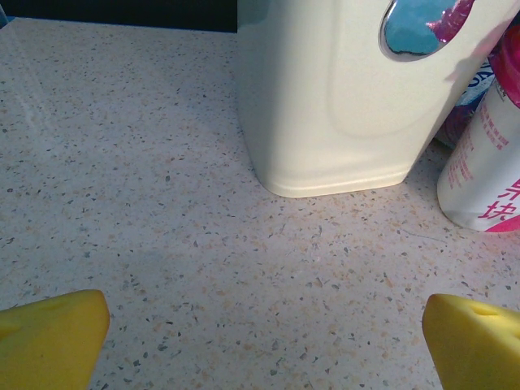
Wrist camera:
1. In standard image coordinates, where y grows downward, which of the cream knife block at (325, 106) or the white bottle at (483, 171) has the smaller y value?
The cream knife block
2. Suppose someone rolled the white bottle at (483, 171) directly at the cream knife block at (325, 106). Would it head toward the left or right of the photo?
Left
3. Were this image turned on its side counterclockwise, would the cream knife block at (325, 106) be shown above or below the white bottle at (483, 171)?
Below
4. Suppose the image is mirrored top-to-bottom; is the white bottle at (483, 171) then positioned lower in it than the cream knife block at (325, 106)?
No
